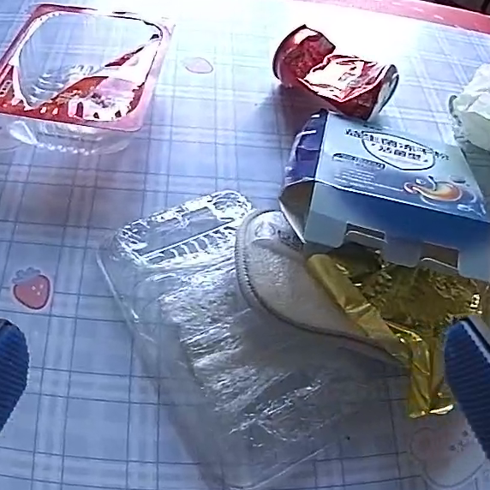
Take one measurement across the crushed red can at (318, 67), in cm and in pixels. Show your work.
Real size ≈ 10.2 cm
Edges: (277, 48), (389, 99)
Apparent size = sqrt((389 - 277)^2 + (99 - 48)^2) = 123 px
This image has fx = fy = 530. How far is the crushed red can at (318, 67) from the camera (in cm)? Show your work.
Depth = focal length * real size / apparent size = 530 * 10.2 / 123 = 44.0 cm
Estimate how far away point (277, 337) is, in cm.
28.4
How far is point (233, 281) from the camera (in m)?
0.307
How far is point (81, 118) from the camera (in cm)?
34.4
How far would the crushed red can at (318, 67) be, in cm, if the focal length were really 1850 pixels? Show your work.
Depth = focal length * real size / apparent size = 1850 * 10.2 / 123 = 153.4 cm
